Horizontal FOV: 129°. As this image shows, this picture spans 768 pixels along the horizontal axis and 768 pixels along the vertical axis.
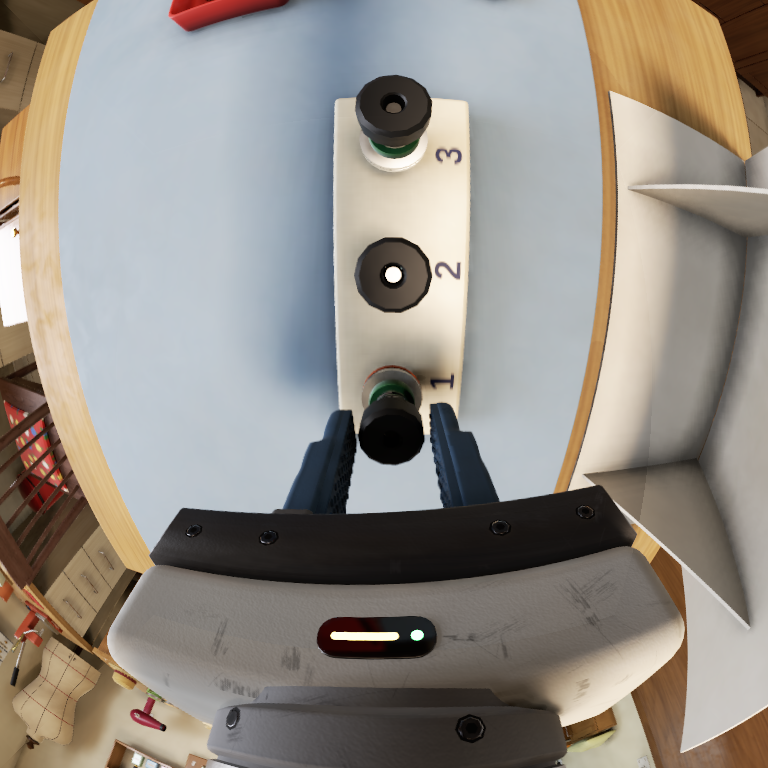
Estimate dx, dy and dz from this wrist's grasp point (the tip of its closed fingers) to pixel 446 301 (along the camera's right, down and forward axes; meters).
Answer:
(0.033, -0.069, 0.034)

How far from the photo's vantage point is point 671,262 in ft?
0.66

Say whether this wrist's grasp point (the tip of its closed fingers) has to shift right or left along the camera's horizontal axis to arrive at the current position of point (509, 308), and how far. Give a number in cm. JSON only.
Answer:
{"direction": "right", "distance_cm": 8.1}

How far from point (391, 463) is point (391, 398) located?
30 mm

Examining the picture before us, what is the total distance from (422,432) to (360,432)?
0.03 m

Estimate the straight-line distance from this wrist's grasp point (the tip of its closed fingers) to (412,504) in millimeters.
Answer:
144

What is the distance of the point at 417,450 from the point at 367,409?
0.03 metres

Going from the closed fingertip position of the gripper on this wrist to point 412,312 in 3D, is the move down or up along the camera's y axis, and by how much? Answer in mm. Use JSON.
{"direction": "up", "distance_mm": 62}

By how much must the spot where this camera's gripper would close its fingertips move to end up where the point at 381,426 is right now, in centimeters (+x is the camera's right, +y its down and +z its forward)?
(-0.5, -0.1, -1.7)

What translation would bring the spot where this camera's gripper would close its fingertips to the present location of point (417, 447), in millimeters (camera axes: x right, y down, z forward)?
(11, 9, -13)

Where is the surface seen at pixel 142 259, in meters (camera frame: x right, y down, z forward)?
(-0.187, -0.096, 0.206)

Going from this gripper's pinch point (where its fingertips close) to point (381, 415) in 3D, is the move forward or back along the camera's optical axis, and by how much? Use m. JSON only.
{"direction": "back", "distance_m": 0.018}

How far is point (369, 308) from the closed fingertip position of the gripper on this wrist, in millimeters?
75

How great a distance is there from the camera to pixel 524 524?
0.06 m

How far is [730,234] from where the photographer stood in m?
0.18

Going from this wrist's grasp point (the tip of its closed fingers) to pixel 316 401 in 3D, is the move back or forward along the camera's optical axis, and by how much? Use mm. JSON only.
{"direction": "forward", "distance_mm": 82}

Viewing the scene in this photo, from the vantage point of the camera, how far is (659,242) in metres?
0.20

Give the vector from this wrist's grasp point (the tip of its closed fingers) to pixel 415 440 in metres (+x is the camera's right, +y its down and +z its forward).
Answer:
(0.010, 0.005, -0.014)

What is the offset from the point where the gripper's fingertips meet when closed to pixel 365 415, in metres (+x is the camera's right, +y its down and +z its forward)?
(-0.012, -0.005, -0.011)

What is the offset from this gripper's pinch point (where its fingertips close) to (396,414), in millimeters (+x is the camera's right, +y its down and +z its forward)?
(1, -7, -19)
